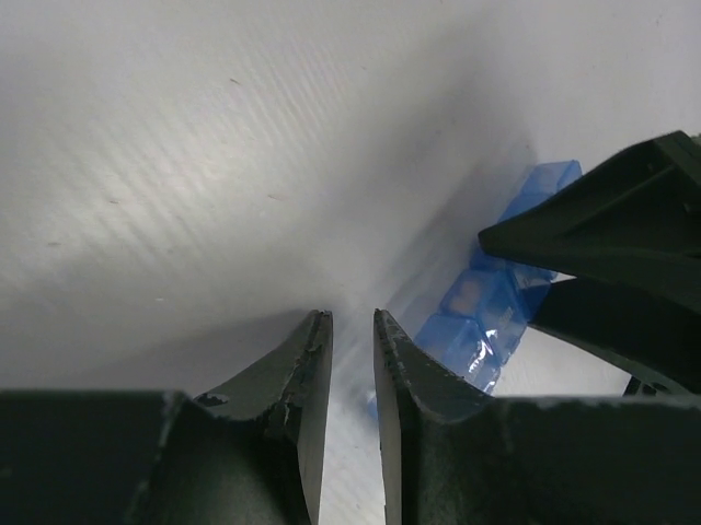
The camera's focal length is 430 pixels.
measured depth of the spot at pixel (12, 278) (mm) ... 95
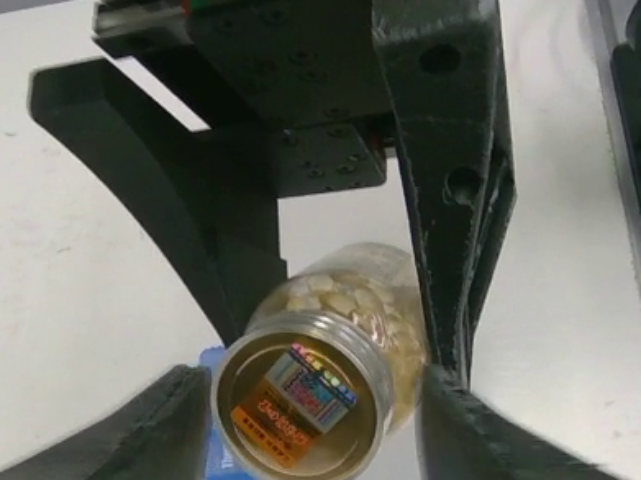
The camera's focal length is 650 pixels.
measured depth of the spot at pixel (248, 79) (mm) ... 152
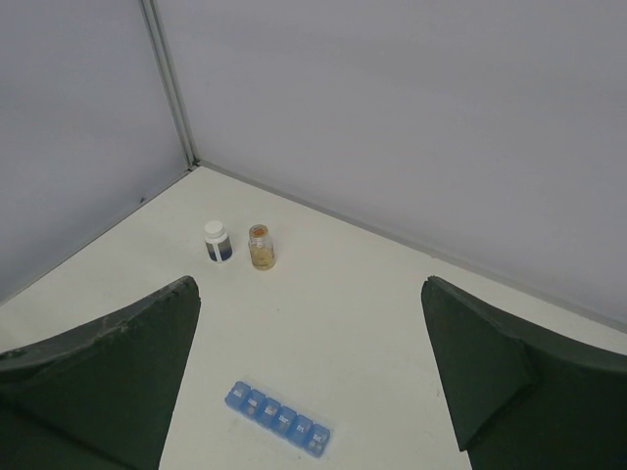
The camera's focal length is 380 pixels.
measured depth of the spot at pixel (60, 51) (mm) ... 747
